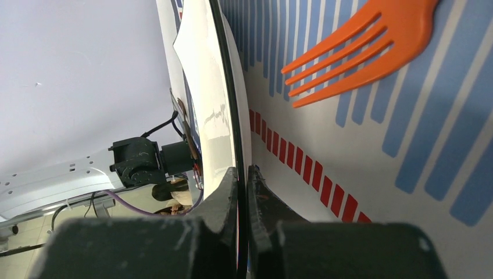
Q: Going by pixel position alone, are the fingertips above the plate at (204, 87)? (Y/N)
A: N
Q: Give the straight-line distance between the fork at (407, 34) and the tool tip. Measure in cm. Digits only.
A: 10.6
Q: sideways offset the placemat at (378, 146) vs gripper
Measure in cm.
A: right by 4.4
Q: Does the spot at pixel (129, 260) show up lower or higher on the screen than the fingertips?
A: lower
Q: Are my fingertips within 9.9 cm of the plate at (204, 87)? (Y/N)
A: N
